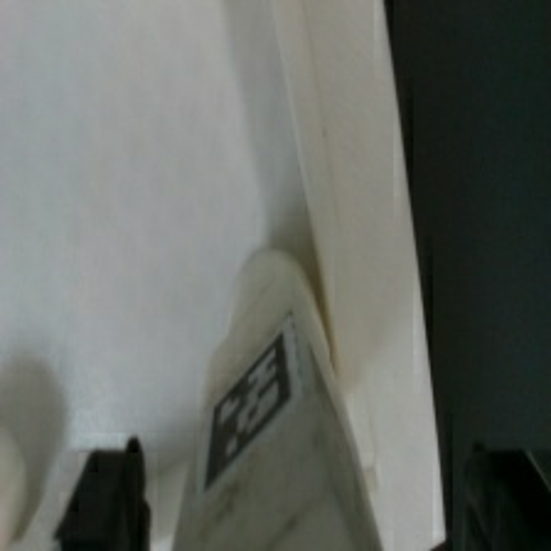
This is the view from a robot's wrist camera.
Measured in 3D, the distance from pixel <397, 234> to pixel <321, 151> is 26 mm.
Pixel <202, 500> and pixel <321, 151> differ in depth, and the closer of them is pixel <202, 500>.
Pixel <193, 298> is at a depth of 138 mm.
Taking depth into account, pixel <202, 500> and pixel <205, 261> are 71 mm apart.
